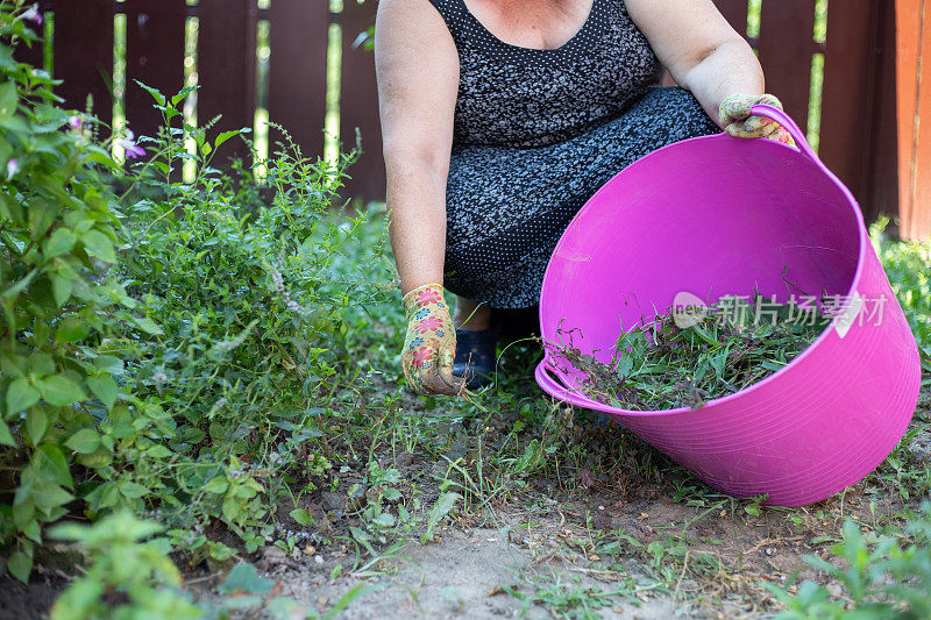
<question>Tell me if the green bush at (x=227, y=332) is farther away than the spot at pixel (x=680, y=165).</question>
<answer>No</answer>
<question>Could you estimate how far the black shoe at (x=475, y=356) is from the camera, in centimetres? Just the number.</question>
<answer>203.9</answer>
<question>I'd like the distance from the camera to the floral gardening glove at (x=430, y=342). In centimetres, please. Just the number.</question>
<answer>165.4</answer>
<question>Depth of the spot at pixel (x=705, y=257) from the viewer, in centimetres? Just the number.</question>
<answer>182.2</answer>
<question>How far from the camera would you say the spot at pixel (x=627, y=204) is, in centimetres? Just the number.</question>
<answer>175.3</answer>
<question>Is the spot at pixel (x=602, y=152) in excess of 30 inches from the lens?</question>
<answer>Yes</answer>
